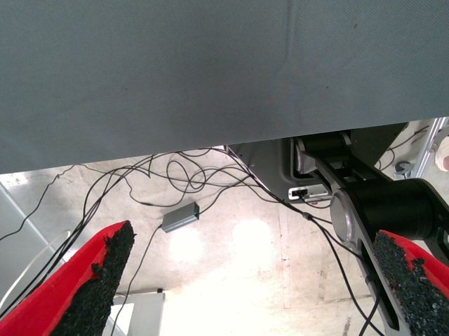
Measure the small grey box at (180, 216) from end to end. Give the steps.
Real size ≈ 21.5 cm
Endpoints: (161, 225), (198, 209)
Size in pixels = √((198 − 161)² + (225 − 209)²) = 40 px
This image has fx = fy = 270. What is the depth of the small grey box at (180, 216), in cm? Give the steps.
Depth = focal length × real size / size in pixels = 270 × 21.5 / 40 = 145.1 cm
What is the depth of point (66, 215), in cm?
145.2
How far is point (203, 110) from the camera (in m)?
0.220
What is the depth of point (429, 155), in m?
1.206
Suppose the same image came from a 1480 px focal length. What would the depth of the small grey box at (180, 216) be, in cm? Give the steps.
Depth = focal length × real size / size in pixels = 1480 × 21.5 / 40 = 795.5 cm
